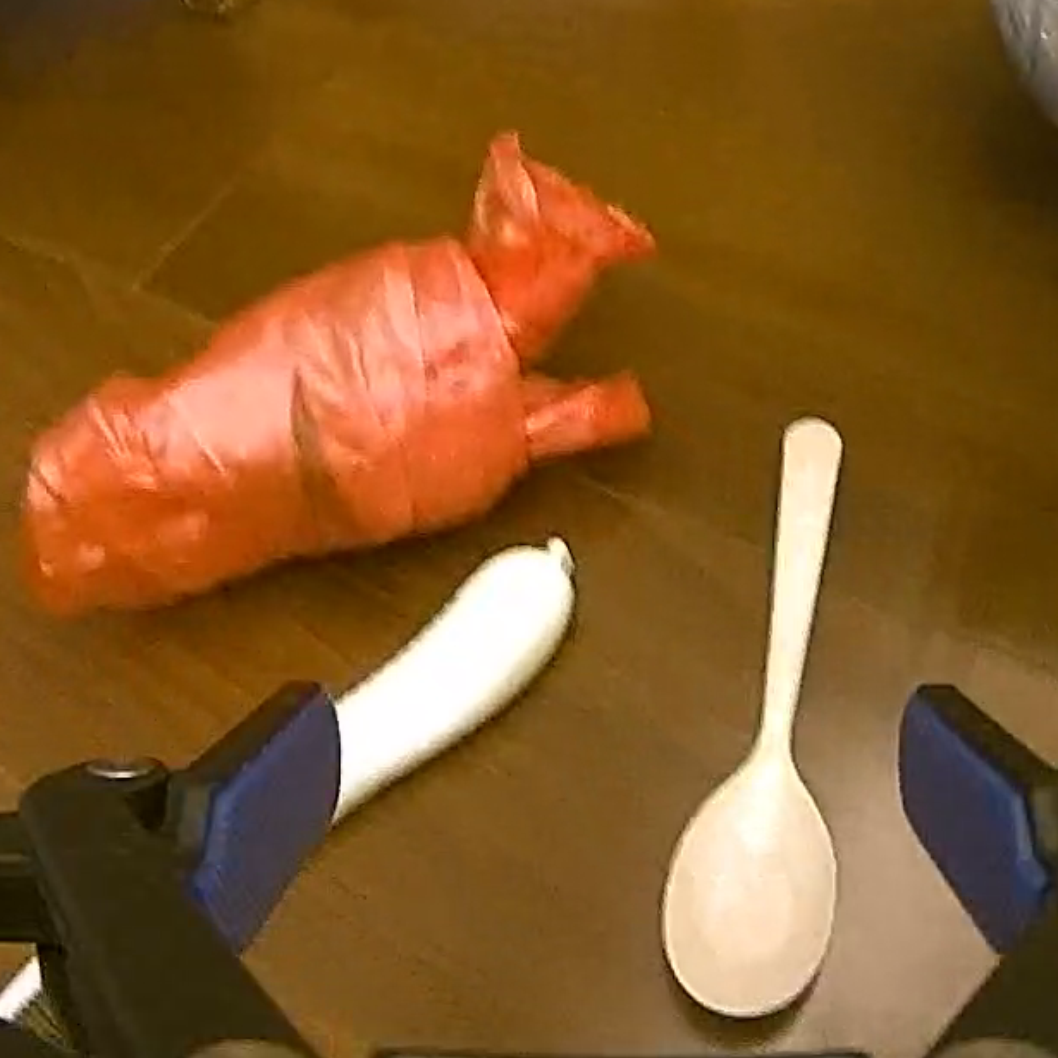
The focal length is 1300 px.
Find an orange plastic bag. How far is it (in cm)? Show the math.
Pixel: (363, 401)
Opposite edges: (52, 610), (649, 236)
Apparent span = √((649 − 52)² + (610 − 236)²) = 704 px
Physical span ≈ 16.8 cm
Distance from the camera = focal length × physical span / apparent span = 1300 × 16.8 / 704 = 31.0 cm
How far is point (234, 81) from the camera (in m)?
0.455
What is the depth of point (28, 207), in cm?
42.4
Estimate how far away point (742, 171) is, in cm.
39.7
